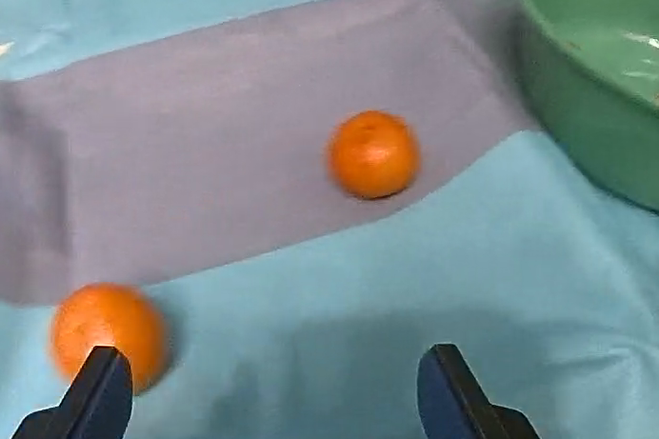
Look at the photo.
The orange at x=370, y=154 — how wide is it in reality?
Options: 0.043 m | 0.073 m
Answer: 0.043 m
